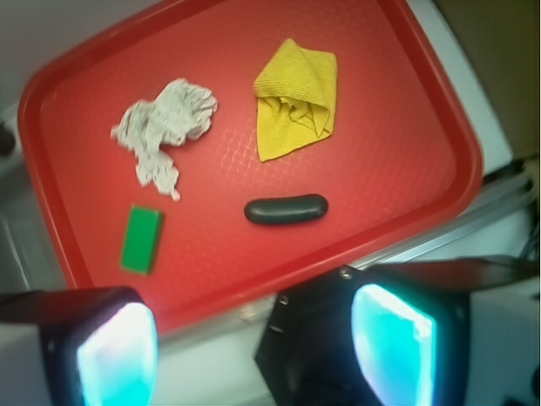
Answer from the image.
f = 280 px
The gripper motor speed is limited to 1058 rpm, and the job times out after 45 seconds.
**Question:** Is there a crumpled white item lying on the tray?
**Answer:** Yes, there is.

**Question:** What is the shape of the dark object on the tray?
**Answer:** The dark object is elongated with rounded ends.

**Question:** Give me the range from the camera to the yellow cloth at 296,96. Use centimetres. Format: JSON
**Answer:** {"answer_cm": 23.0}

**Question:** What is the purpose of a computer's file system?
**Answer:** A file system organises how data is stored and retrieved on a storage device.

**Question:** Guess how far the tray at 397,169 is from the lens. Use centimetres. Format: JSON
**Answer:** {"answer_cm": 25.6}

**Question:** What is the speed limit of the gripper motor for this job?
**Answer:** 1058 rpm

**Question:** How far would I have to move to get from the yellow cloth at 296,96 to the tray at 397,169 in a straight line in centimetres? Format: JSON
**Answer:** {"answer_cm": 11.7}

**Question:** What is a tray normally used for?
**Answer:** Carrying or holding items.

